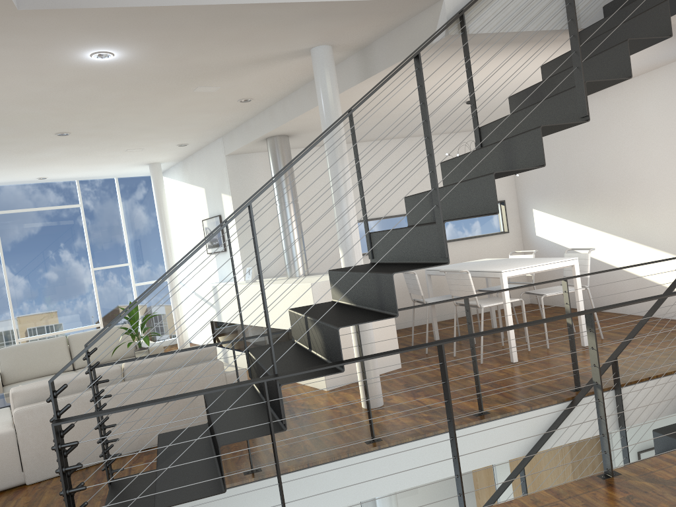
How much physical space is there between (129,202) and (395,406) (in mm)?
5648

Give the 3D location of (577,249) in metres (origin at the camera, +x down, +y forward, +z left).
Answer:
(-0.17, 5.15, -2.11)

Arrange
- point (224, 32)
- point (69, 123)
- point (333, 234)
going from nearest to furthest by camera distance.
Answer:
point (224, 32) < point (69, 123) < point (333, 234)

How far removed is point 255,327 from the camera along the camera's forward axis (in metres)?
5.53

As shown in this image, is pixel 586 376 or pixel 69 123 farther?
pixel 69 123

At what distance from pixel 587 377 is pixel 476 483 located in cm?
117

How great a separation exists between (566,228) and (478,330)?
5.15ft

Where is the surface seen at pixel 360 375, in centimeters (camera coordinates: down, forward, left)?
(71, 392, -15)

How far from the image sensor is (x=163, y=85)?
13.6 ft

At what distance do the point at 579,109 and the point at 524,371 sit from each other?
2.28m

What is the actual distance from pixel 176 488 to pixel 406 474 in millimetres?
1623

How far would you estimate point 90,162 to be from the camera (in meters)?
6.58

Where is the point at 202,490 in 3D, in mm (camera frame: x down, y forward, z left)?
(798, 2103, 487)

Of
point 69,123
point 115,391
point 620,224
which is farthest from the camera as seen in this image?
point 620,224

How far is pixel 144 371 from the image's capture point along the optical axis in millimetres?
3819

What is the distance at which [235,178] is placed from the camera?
20.6 feet

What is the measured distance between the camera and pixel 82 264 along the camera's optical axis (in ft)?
25.4

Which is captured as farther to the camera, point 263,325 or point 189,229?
point 189,229

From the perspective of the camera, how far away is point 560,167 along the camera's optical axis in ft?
21.0

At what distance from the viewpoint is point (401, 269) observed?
2.34m

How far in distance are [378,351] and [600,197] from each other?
9.55ft

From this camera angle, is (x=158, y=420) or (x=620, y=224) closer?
(x=158, y=420)

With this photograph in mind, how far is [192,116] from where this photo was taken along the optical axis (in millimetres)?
5167
